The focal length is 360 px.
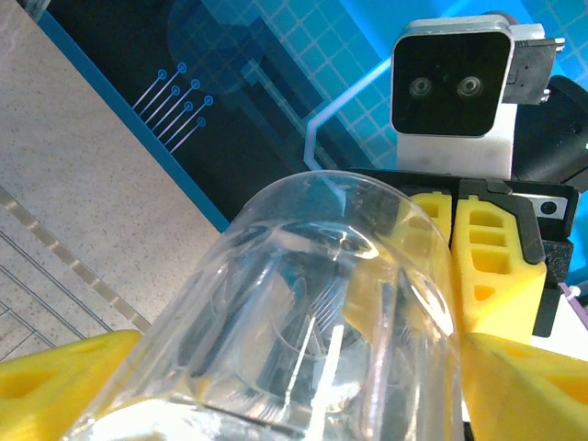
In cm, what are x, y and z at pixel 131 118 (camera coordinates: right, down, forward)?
(-30.9, -19.5, 67.8)

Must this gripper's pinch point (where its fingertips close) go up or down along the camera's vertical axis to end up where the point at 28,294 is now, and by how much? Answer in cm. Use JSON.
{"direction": "down", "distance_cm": 4.3}

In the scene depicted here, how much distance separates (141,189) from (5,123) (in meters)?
0.191

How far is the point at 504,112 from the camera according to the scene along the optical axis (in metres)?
0.146

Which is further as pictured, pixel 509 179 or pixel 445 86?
pixel 509 179

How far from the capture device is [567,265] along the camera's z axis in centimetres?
15.1

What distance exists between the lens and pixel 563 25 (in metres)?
0.496

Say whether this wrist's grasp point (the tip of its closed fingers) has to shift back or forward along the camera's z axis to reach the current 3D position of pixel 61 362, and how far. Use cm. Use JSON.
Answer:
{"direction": "back", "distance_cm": 2.0}

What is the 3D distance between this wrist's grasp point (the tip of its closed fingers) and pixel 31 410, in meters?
0.057

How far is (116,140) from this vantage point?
59.9 cm

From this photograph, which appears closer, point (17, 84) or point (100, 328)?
point (100, 328)

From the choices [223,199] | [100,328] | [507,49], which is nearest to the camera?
[507,49]

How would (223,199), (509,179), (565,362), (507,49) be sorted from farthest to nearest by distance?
(223,199) > (509,179) > (507,49) > (565,362)

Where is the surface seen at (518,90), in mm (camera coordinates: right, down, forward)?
(87, -50, 138)

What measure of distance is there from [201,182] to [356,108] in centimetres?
33.3

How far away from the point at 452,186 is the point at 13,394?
0.515 ft

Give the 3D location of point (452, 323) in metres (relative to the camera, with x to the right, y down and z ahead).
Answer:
(0.040, 0.026, 0.089)

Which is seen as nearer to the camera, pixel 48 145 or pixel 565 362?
pixel 565 362

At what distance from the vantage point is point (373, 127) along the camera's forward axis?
60.7 cm

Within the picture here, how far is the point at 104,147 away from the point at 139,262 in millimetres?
207

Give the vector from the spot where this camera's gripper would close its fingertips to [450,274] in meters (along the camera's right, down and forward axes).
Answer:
(0.046, -0.018, 0.014)

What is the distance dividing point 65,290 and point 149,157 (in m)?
0.312

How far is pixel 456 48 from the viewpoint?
133 millimetres

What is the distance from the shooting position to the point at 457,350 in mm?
87

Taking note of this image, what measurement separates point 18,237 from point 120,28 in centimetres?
44.7

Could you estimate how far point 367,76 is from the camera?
57.9cm

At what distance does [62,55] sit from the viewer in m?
0.611
